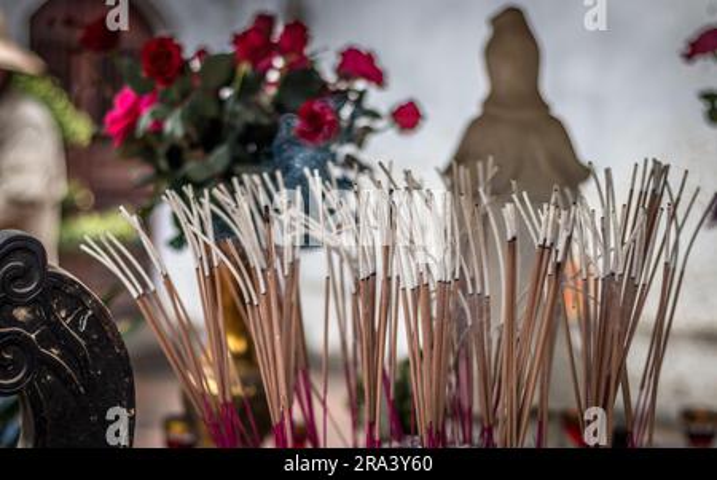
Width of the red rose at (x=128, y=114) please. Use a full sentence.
From the image, the width of the red rose at (x=128, y=114) is estimated at 0.07 metres.

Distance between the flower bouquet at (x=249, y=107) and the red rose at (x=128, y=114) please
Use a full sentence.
The direct distance between the flower bouquet at (x=249, y=107) and the red rose at (x=128, y=114) works out to 0.15 metres.

